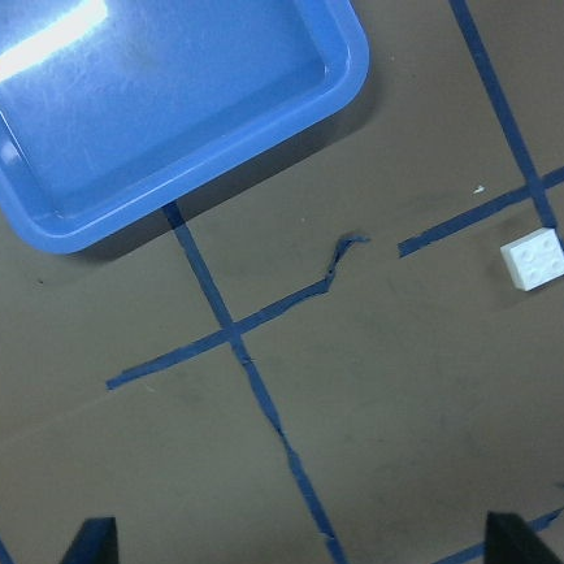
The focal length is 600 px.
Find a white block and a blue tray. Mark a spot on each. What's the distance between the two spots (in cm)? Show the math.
White block: at (534, 259), depth ≈ 40.9 cm
Blue tray: at (92, 109), depth ≈ 42.4 cm
Difference across the image ≈ 32.1 cm
Depth difference = 42.4 - 40.9 = 1.5 cm
Total distance = √(difference across the image² + depth difference²) = √(32.1² + 1.5²) = 32.1 cm
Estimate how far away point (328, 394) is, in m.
0.449
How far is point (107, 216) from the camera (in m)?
0.406
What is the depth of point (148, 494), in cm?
46.5
